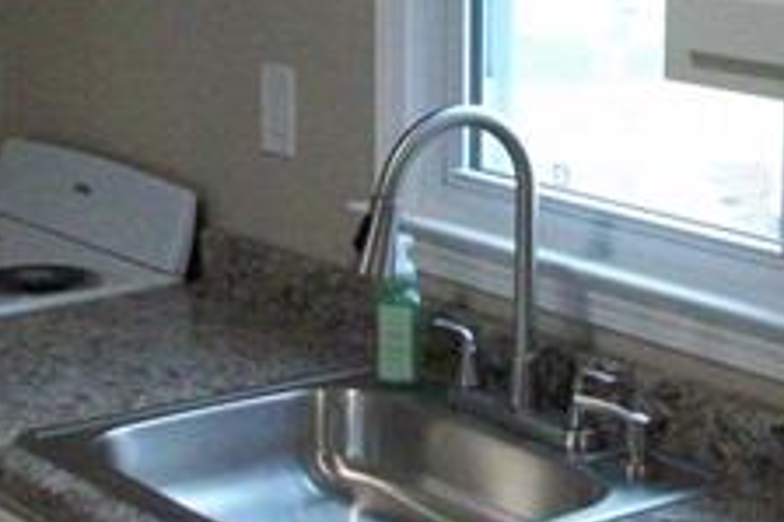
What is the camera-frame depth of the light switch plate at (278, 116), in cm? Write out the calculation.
Edges: (278, 63), (278, 157)
Real size across the view: about 13.5 cm
Size in pixels = 157 - 63 = 94 px
Focal length: about 2200 px
Depth = focal length * real size / size in pixels = 2200 * 13.5 / 94 = 316.0 cm
